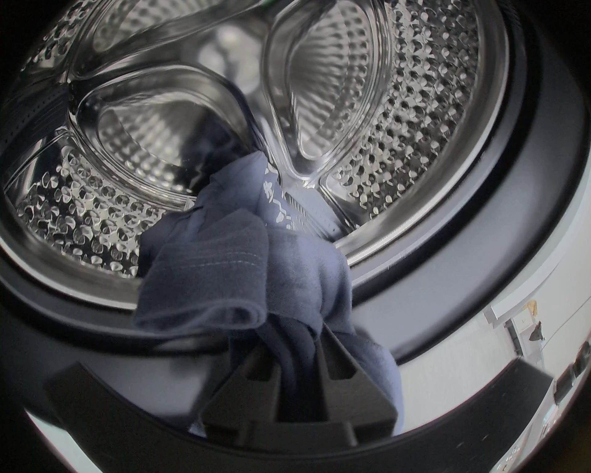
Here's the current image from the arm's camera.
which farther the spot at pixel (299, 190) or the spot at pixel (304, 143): spot at pixel (299, 190)
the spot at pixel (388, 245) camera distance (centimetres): 10.9
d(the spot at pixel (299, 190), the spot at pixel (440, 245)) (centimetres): 25.1
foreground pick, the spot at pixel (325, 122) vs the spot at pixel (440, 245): spot at pixel (440, 245)
